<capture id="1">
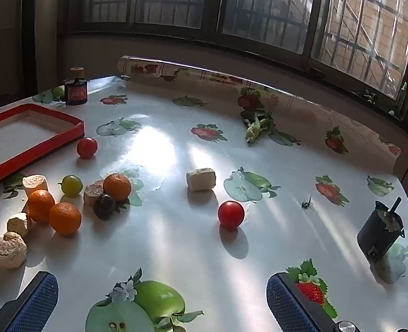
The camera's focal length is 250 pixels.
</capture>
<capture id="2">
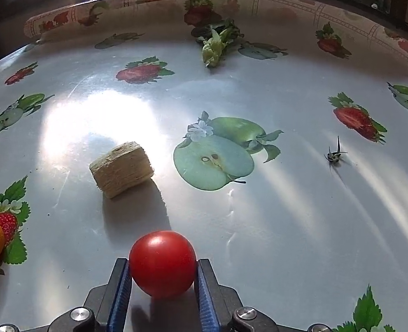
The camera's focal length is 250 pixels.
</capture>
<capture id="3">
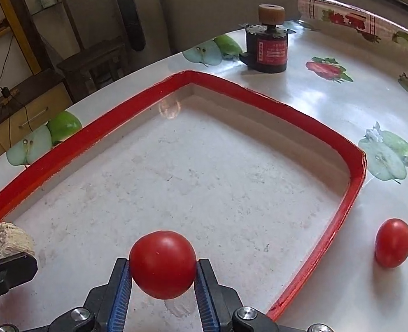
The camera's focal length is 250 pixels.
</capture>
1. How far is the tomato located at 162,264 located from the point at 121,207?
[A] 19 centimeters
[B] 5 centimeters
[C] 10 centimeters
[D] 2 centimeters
[C] 10 centimeters
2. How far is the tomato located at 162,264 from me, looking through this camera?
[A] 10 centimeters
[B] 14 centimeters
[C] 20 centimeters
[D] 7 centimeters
[A] 10 centimeters
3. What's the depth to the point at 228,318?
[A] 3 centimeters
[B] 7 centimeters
[B] 7 centimeters
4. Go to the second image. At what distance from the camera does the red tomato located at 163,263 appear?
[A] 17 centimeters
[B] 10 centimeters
[B] 10 centimeters
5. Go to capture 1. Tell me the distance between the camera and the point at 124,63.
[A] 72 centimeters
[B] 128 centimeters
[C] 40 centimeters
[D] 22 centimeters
[A] 72 centimeters
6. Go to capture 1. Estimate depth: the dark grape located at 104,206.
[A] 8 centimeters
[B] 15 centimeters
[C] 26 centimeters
[C] 26 centimeters
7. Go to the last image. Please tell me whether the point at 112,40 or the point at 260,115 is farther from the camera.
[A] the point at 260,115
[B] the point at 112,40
[B] the point at 112,40
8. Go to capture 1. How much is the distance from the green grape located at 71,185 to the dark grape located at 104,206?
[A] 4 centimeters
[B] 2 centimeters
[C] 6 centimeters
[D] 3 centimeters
[C] 6 centimeters
